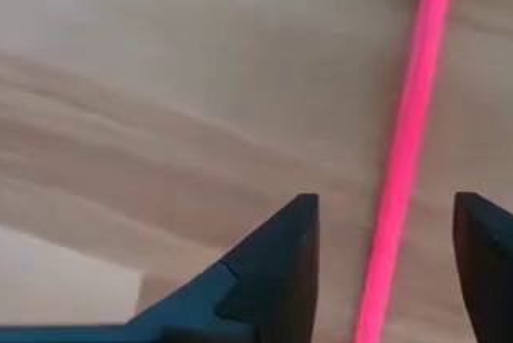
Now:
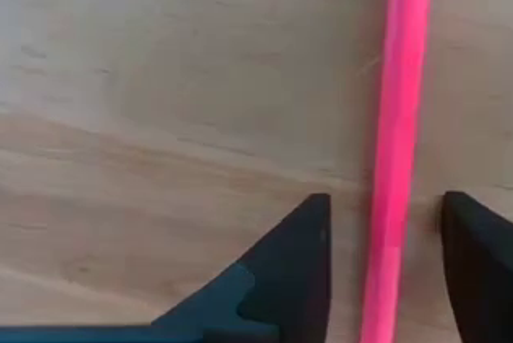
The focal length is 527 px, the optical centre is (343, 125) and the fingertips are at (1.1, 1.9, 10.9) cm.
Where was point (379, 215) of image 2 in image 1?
[386, 208]
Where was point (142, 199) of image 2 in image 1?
[220, 172]
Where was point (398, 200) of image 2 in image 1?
[404, 195]
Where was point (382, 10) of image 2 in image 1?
[404, 62]
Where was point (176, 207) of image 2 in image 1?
[242, 180]
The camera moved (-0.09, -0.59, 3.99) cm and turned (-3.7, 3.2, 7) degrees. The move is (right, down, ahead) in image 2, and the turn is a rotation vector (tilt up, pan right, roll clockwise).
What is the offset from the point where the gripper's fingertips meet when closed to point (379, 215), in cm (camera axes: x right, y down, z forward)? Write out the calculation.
Same point in image 1: (386, 208)
Lens distortion: small
Without the rotation = (386, 208) rotated by (3.7, -3.2, -7) degrees = (364, 169)
Parallax in y = 169 - 215 = -46 px
Pixels from centre = 169 - 125 = 44 px
Depth = (focal length × move down - pixels from centre × move ahead) / parallax = (527 × (-0.59) - 44 × 3.99) / (-46) = (-310.93 - 175.56) / (-46) = -486.49 / (-46) = 10.6 cm
Right of the camera = (x - centre x) × depth / focal length = (379 - 343) × 10.6 / 527 = 0.7 cm
Down from the camera = (y - centre y) × depth / focal length = (215 - 125) × 10.6 / 527 = 1.8 cm
From the fingertips = (right, down, depth) - fingertips = (0.7, 1.8, 10.6) - (1.1, 1.9, 10.9) = (-0.4, -0.1, -0.3) cm
Is that point where the fingertips would close? yes
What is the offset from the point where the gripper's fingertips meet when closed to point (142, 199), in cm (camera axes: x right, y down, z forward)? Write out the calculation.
Same point in image 1: (220, 172)
Lens distortion: small
Without the rotation = (220, 172) rotated by (3.7, -3.2, -7) degrees = (194, 155)
Parallax in x = 194 - 142 = 52 px
Pixels from centre = 194 - 343 = -149 px
Depth = (focal length × move right - pixels from centre × move ahead) / parallax = (527 × (-0.09) - (-149) × 3.99) / 52 = (-47.43 - (-594.51)) / 52 = 547.08 / 52 = 10.5 cm
Right of the camera = (x - centre x) × depth / focal length = (142 - 343) × 10.5 / 527 = -4.0 cm
Down from the camera = (y - centre y) × depth / focal length = (199 - 125) × 10.5 / 527 = 1.5 cm
From the fingertips = (right, down, depth) - fingertips = (-4.0, 1.5, 10.5) - (1.1, 1.9, 10.9) = (-5.1, -0.4, -0.4) cm
Is that point where the fingertips would close? no
